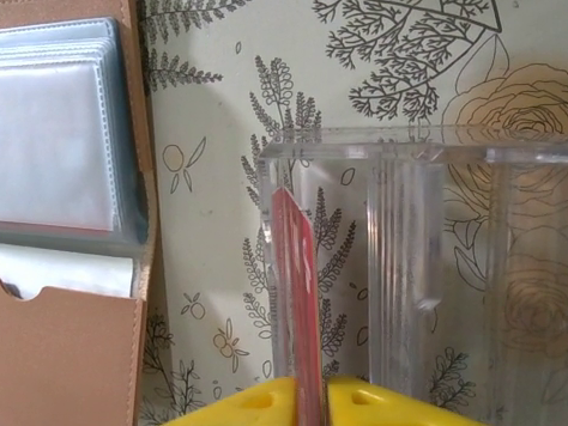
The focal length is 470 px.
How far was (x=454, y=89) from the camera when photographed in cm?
11.7

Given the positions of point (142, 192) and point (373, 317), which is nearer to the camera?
point (373, 317)

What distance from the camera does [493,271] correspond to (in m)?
0.121

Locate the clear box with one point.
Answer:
(543,243)

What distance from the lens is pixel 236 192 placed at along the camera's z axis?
0.147m

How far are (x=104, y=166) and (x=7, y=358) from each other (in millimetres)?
87

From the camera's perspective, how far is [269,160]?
0.138 meters

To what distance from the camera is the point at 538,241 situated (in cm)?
11.6

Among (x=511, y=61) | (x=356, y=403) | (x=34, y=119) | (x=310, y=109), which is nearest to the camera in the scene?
(x=356, y=403)

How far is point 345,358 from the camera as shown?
0.462 ft

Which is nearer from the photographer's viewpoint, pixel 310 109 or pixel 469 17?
pixel 469 17

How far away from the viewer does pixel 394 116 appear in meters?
0.124

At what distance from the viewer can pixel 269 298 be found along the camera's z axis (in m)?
0.148

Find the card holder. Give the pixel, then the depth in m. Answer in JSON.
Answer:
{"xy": [34, 352], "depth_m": 0.171}

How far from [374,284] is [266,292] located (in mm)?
36

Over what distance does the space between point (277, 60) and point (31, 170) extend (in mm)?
91

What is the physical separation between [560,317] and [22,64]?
0.175 m

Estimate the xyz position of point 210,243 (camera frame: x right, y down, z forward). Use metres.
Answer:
(-0.024, 0.010, 0.154)

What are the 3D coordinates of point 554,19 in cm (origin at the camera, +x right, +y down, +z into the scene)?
(6.3, -4.5, 10.5)
